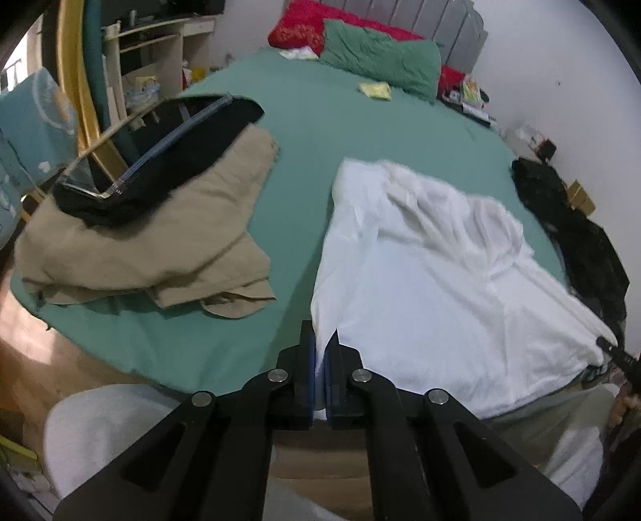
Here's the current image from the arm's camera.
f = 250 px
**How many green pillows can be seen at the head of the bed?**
One green pillow

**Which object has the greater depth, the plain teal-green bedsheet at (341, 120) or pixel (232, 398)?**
plain teal-green bedsheet at (341, 120)

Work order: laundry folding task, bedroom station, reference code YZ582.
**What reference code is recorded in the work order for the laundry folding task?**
The recorded reference code is YZ582.

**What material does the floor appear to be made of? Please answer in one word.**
Wood

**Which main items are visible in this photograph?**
The photograph shows a bed with a green sheet, pillows, a white garment, a tan garment, black fabric items and a black gripper.

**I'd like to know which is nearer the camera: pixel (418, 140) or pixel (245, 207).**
pixel (245, 207)

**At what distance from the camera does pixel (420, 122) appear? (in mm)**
671

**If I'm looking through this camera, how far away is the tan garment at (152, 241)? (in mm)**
178

